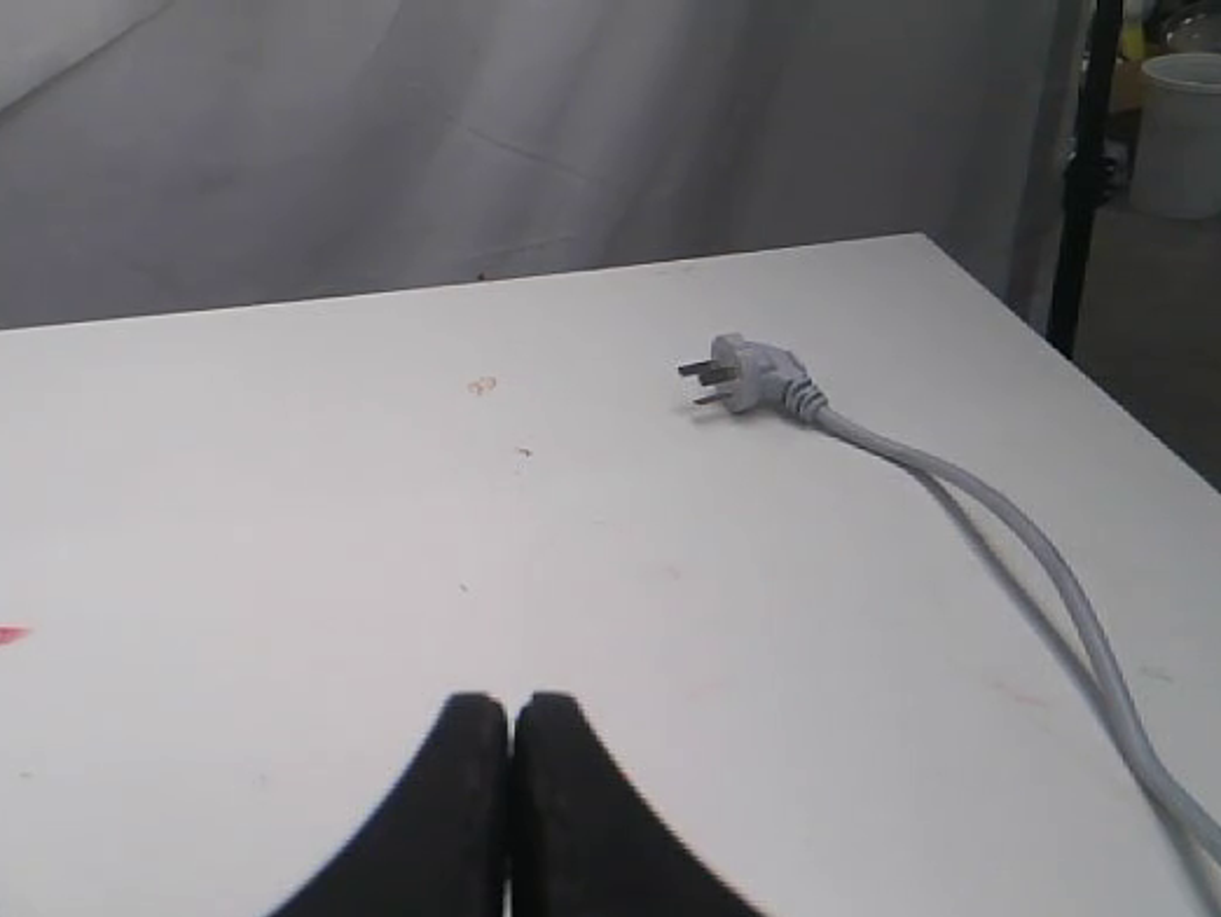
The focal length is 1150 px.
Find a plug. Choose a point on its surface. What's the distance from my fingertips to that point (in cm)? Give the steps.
Where the fingertips would meet: at (508, 837), depth ~ 12.0 cm
Plug: at (747, 375), depth ~ 51.4 cm
Ahead = object depth - fingertip depth = 51.4 - 12.0 = 39.4 cm
Right of the fingertips ~ 11.2 cm
Down from the fingertips ~ -9.5 cm
Total distance = sqrt(ahead**2 + right**2 + down**2) = sqrt(39.4**2 + 11.2**2 + (-9.5)**2) = 42.0 cm
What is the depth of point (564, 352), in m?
0.591
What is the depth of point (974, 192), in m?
0.966
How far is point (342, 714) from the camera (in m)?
0.381
